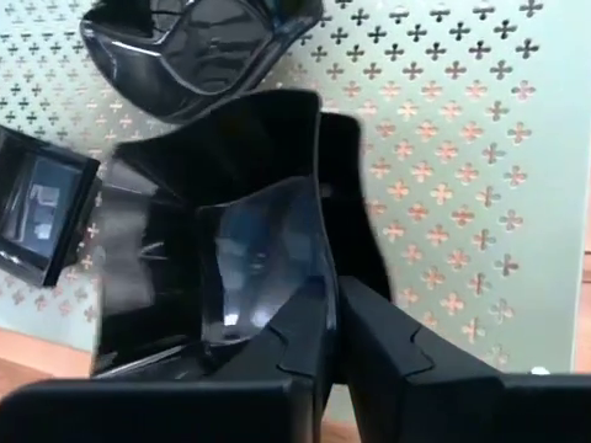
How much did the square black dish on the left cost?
I can't tell its price from what I see.

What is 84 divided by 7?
It's 12.

Does the surface at (x=47, y=281) or the surface at (x=266, y=332) sit farther from the camera?
surface at (x=47, y=281)

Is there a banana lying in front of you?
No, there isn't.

Tell me if the point at (x=203, y=44) is beyond 39 cm from the camera.
No.

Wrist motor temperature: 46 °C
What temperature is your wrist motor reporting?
My wrist motor is reporting 46 °C.

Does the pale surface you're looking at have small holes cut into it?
Yes, it does.

